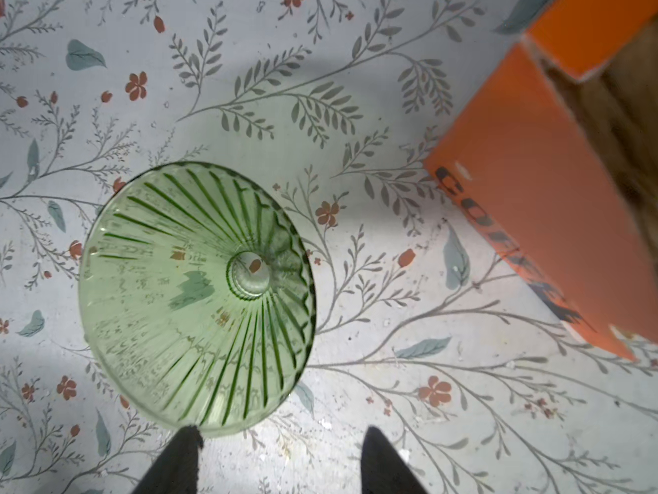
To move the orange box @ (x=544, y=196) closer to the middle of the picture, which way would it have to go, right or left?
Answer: left
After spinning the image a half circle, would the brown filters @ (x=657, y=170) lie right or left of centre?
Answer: left
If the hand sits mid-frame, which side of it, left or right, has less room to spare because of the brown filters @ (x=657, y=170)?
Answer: right
